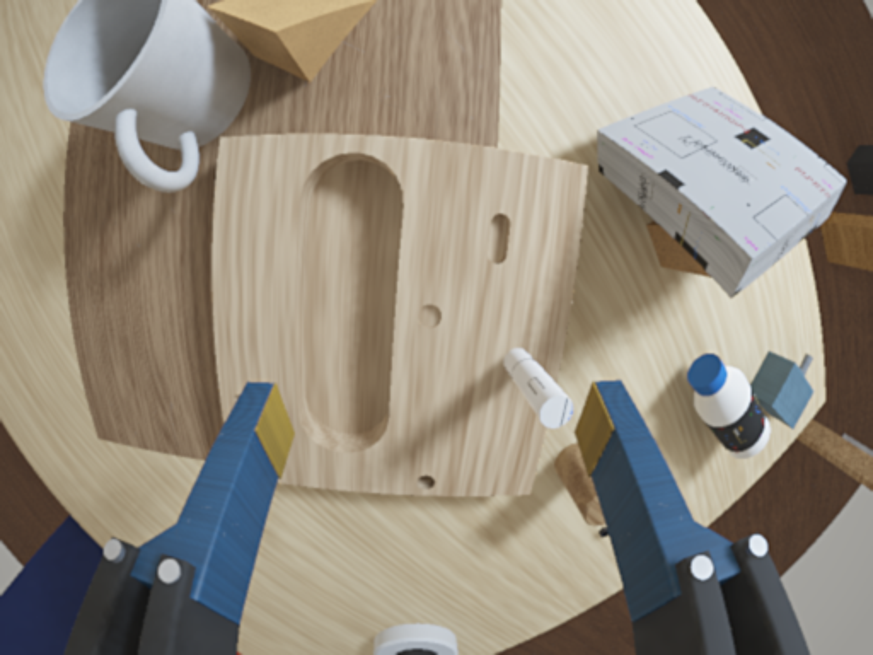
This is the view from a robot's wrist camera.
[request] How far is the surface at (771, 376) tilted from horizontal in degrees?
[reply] 90 degrees
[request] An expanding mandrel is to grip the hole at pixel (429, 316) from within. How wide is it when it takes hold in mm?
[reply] 13 mm
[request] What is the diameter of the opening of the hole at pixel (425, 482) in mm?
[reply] 12 mm
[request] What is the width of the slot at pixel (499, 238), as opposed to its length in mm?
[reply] 10 mm
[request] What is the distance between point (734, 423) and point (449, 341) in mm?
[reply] 226 mm
